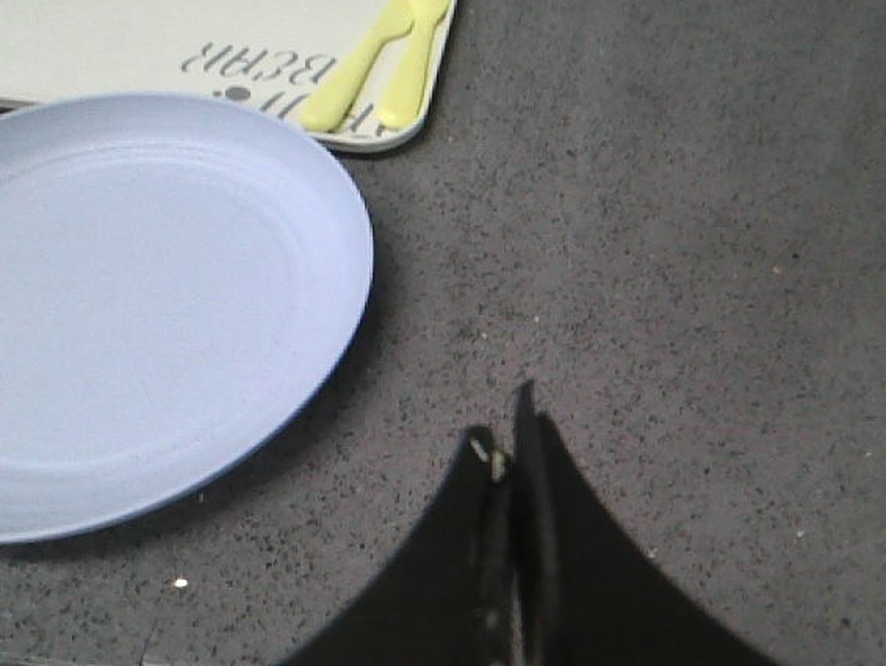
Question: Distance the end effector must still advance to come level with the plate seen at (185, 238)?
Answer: Looks like 24.6cm.

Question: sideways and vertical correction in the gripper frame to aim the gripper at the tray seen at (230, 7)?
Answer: To center the tray seen at (230, 7) on the tool axis, the gripper moves 16.8cm to the left and 5.6cm up.

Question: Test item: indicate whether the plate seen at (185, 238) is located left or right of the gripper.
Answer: Easy: left.

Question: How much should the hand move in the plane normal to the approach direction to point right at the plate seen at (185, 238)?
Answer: Move the gripper 15.0cm to the left and 4.2cm down.

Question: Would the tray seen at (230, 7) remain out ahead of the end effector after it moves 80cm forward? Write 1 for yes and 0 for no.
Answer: 0

